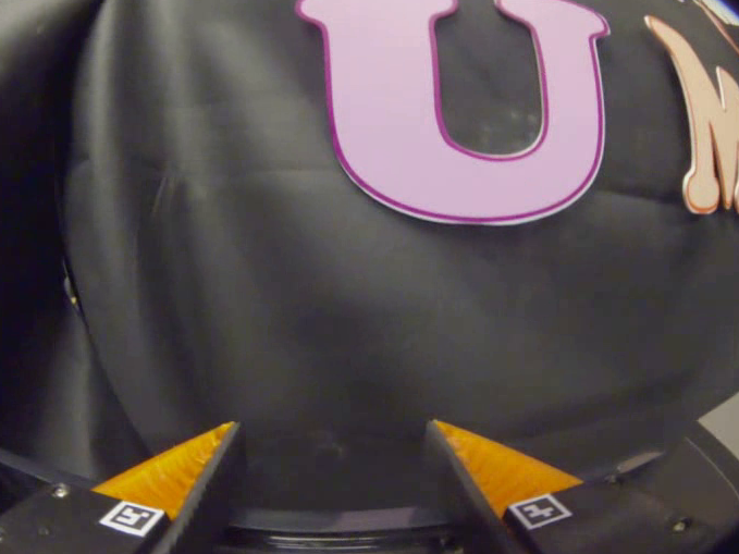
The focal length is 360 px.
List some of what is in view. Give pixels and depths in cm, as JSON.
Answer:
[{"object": "black cloth wall", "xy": [290, 295], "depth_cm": 34.9}]

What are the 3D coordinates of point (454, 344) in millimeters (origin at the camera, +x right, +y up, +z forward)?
(91, -82, 367)

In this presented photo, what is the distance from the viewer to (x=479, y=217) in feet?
1.077

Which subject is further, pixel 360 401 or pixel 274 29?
pixel 360 401

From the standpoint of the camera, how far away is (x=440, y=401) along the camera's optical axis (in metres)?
0.380

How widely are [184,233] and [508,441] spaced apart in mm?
469

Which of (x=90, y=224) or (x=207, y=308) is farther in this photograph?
(x=207, y=308)

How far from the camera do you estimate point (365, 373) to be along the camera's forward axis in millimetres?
372

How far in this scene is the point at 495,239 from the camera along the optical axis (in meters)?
0.335

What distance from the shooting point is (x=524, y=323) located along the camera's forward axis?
36.1cm

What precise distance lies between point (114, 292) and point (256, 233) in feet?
0.521

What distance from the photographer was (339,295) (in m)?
0.351

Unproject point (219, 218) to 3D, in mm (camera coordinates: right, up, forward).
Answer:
(-144, 66, 320)

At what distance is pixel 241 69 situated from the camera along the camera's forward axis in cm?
28.3

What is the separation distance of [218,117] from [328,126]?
11.0 cm

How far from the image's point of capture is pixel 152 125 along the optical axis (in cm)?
26.8

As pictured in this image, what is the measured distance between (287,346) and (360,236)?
0.152 m

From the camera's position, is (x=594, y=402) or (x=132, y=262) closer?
(x=132, y=262)
